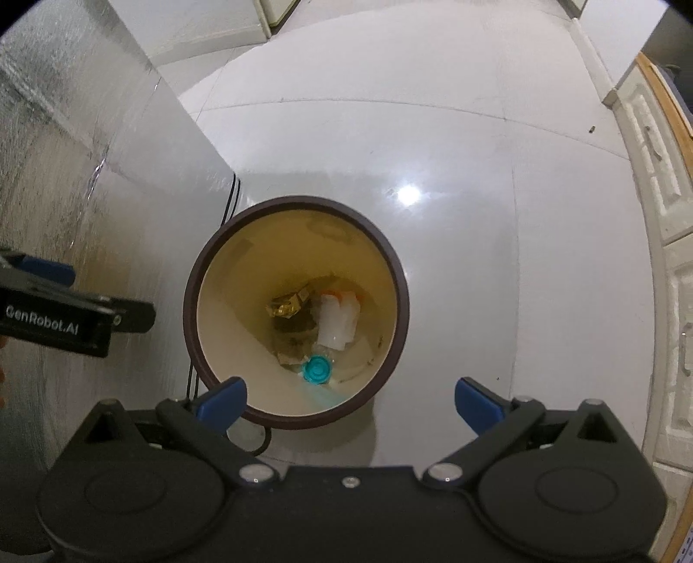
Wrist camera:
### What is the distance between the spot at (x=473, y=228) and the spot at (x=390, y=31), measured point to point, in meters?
0.679

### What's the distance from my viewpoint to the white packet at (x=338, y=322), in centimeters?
53.4

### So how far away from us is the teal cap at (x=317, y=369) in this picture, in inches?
21.9

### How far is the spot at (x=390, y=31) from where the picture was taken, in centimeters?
70.7

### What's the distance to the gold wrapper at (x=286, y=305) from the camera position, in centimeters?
51.3

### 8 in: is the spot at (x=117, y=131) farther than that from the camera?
Yep

